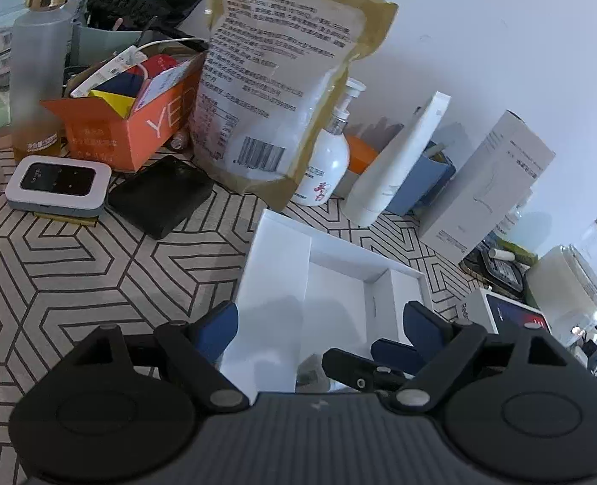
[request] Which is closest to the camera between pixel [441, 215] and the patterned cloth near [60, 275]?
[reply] the patterned cloth near [60, 275]
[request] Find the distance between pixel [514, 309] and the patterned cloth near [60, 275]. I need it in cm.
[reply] 47.1 centimetres
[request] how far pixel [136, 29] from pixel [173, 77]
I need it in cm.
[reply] 11.7 centimetres
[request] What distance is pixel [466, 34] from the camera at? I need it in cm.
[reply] 30.8 centimetres
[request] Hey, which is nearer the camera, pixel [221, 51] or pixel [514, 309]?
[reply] pixel [221, 51]
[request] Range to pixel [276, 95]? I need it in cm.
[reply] 24.5 centimetres
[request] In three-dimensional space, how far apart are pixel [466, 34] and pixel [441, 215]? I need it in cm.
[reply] 25.4 centimetres
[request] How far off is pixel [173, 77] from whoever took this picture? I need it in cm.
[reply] 24.0 centimetres
